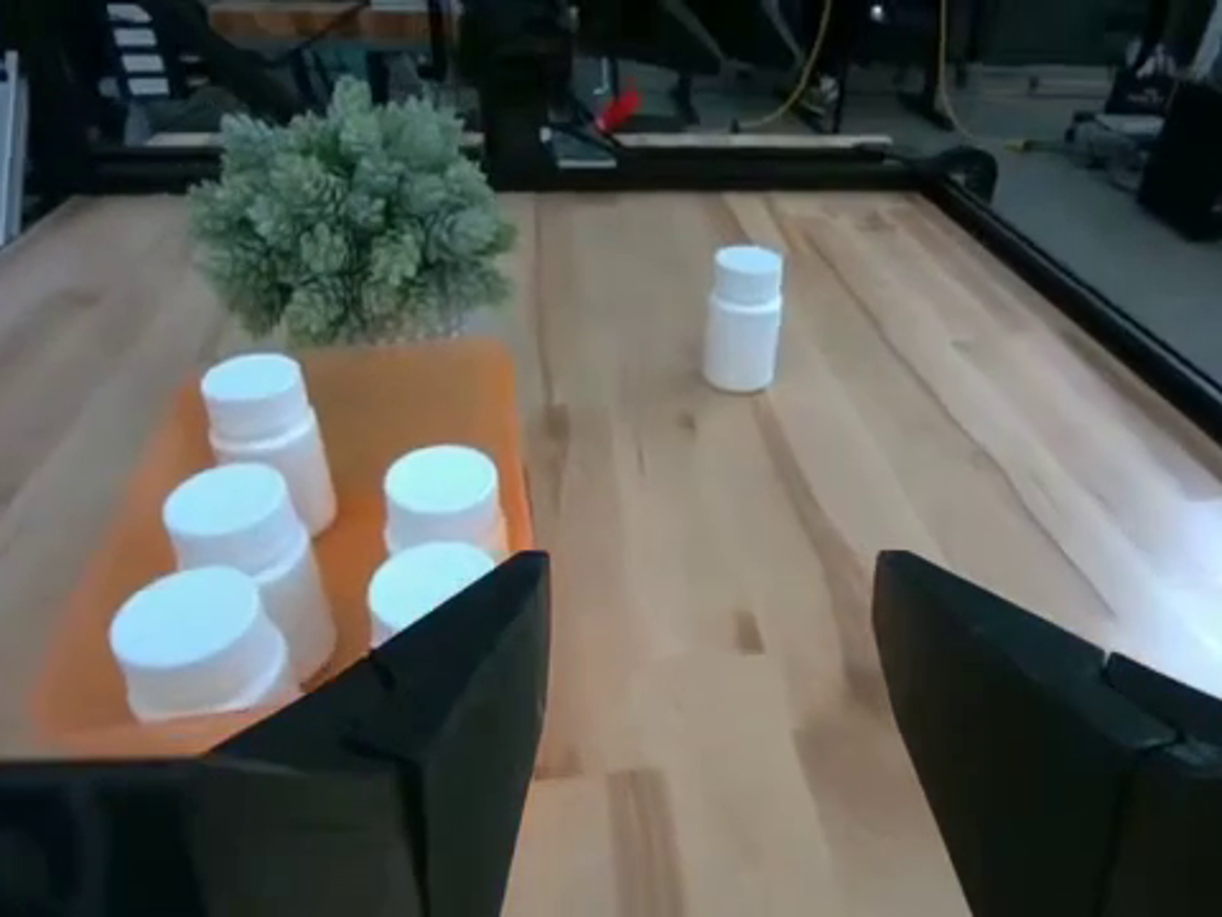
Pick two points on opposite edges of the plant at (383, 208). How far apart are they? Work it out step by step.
Physical span ≈ 13.2 cm
Edges: (195, 227), (494, 197)
Span in pixels = sqrt((494 - 195)^2 + (227 - 197)^2) = 301 px
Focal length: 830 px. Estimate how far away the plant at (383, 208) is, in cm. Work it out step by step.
Depth = focal length * physical span / span in pixels = 830 * 13.2 / 301 = 36.4 cm
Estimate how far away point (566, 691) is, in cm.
29.0
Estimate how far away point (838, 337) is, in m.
0.519
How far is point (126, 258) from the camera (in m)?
0.574
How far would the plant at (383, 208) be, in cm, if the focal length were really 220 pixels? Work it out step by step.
Depth = focal length * physical span / span in pixels = 220 * 13.2 / 301 = 9.6 cm
